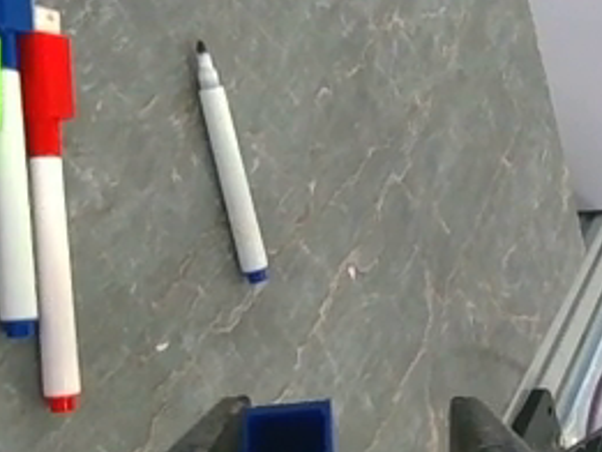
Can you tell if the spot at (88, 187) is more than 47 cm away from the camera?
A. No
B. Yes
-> A.
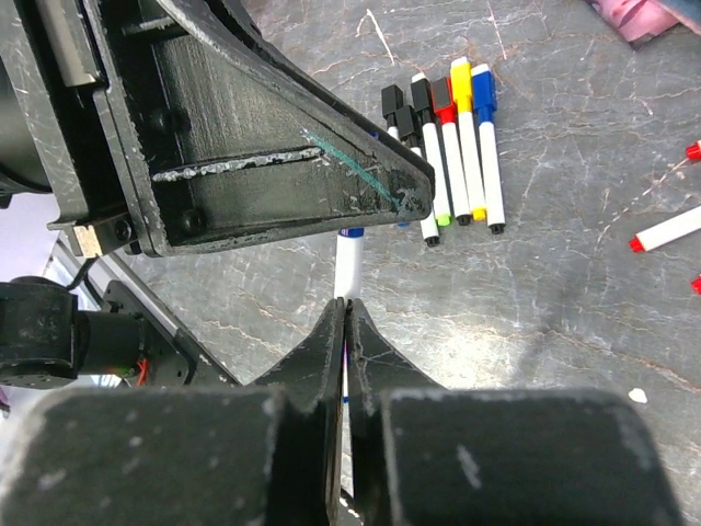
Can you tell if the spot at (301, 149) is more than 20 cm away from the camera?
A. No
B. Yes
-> A.
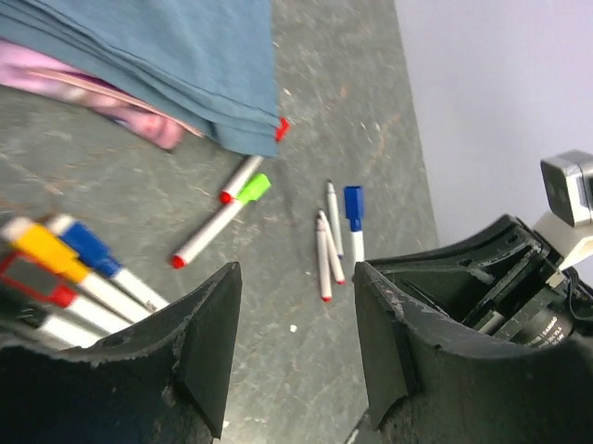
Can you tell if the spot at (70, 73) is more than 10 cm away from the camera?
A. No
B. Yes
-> B.
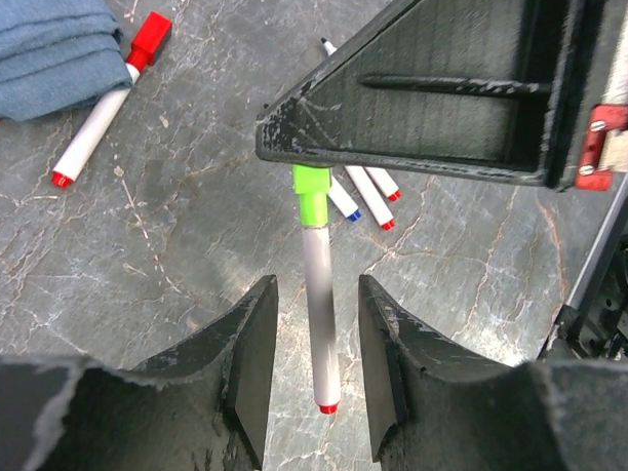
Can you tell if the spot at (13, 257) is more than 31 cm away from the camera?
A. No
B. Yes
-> A.
